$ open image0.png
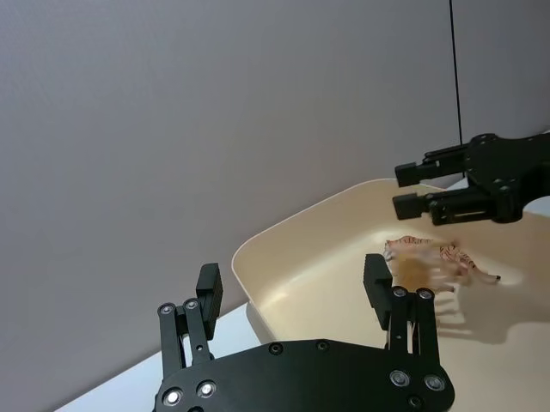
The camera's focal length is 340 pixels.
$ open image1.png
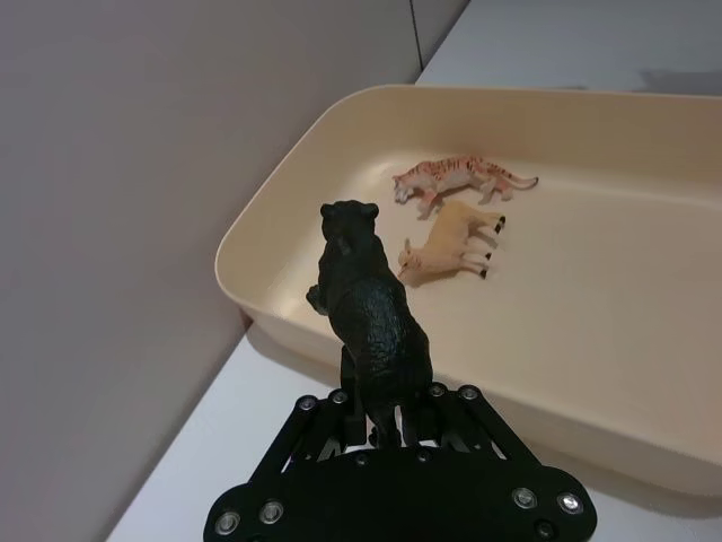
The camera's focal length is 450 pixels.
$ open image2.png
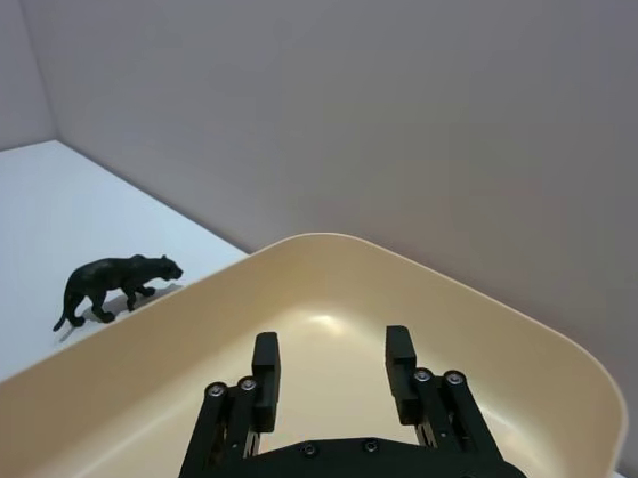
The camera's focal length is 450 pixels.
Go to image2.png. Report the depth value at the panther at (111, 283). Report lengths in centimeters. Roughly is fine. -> 35 cm.
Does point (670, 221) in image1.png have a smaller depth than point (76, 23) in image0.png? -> No.
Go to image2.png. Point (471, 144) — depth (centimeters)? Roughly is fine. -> 26 cm.
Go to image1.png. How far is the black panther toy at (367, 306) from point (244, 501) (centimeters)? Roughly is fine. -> 7 cm.
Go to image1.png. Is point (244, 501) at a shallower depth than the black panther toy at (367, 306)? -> Yes.
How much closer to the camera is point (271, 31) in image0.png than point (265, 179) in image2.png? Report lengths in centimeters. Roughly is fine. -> 6 cm.
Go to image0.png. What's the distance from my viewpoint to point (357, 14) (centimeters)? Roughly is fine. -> 39 cm.
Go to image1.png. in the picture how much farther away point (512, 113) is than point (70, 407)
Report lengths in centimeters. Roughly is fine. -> 13 cm.
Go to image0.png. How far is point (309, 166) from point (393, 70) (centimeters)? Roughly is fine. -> 17 cm.
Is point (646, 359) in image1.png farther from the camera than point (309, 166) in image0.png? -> No.
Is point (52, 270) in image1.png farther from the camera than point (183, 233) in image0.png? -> No.
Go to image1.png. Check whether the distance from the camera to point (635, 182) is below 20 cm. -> No.
